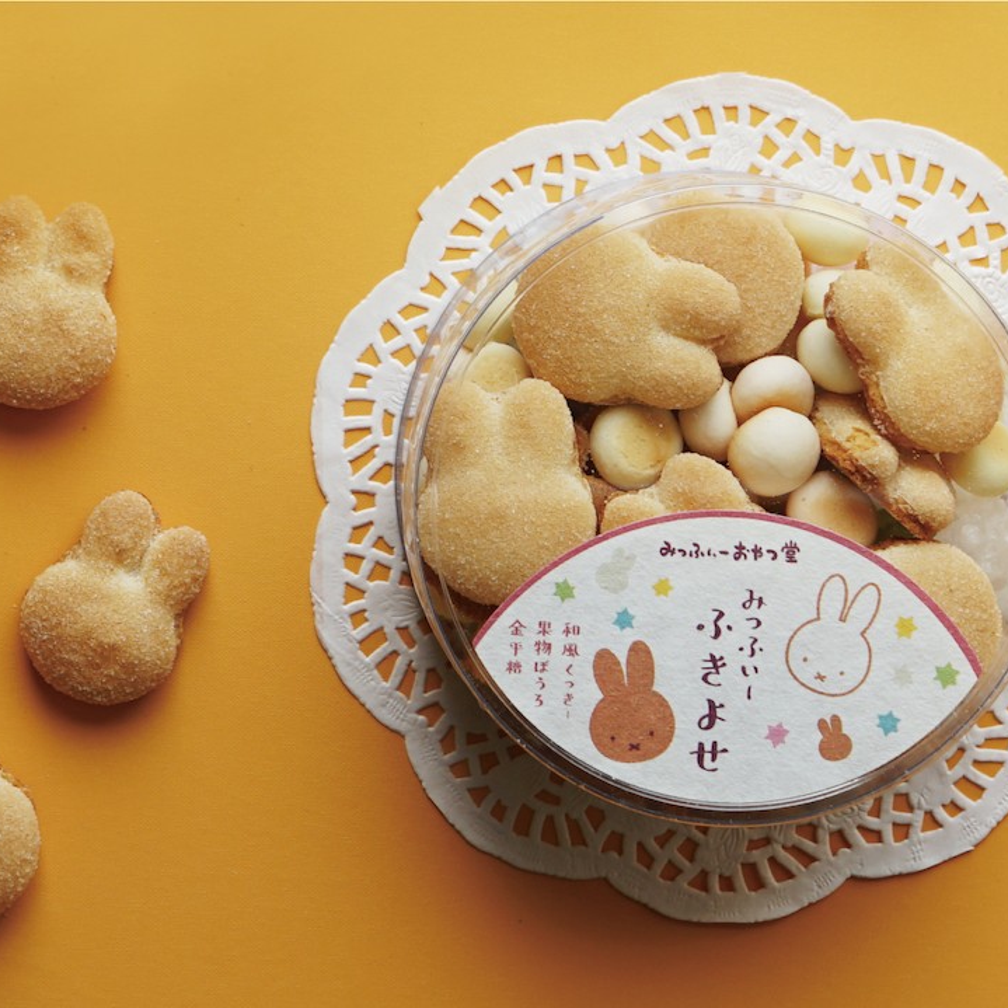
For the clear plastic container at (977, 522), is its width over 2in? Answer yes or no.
yes
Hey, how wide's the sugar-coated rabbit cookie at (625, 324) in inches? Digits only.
0.9
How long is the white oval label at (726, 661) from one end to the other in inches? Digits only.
2.7
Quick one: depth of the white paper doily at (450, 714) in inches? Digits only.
10.8
